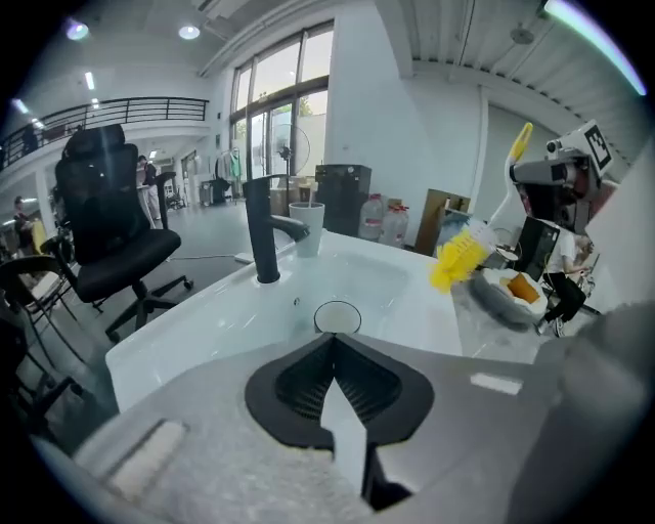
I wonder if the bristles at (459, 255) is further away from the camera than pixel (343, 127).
No
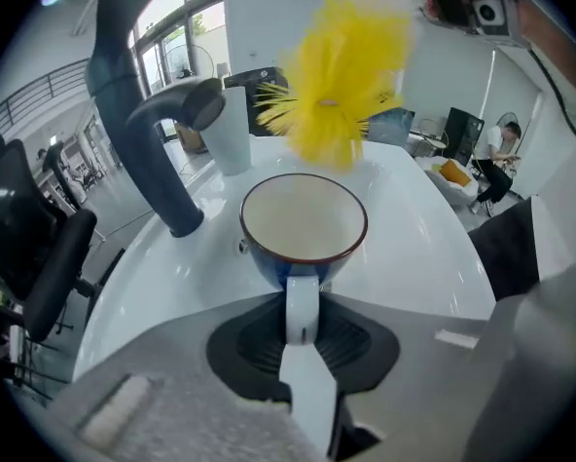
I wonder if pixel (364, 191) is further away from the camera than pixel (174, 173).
Yes
